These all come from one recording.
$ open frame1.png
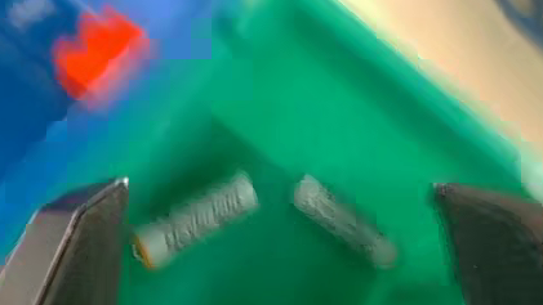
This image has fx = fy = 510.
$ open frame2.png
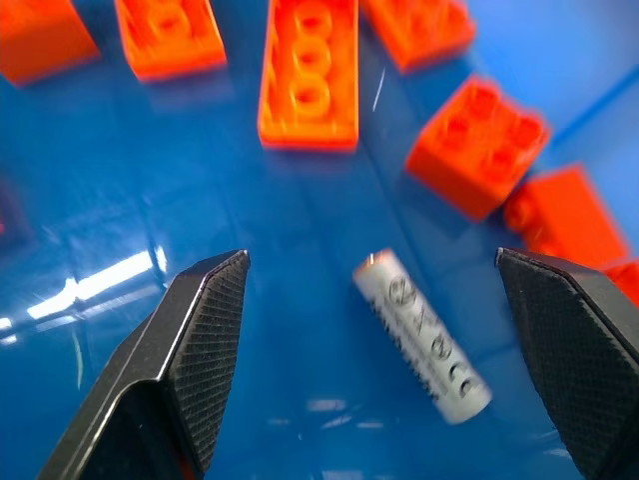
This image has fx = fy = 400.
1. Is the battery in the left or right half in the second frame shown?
right
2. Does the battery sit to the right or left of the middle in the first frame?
left
